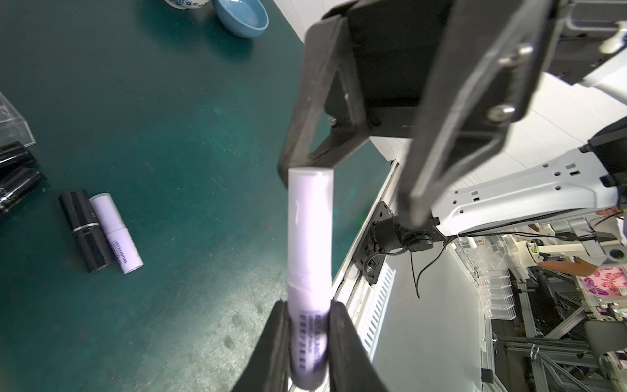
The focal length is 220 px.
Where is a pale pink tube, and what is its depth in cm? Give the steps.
Location: (310, 181)
Edges: (287, 278), (331, 279)
Apparent span = sqrt((331 - 287)^2 + (279 - 278)^2) = 44 px
Physical span ≈ 1.6 cm
Depth = focal length * physical span / apparent span = 220 * 1.6 / 44 = 8.0 cm
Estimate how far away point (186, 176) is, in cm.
29.7
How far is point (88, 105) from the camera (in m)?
0.256
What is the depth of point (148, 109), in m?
0.297
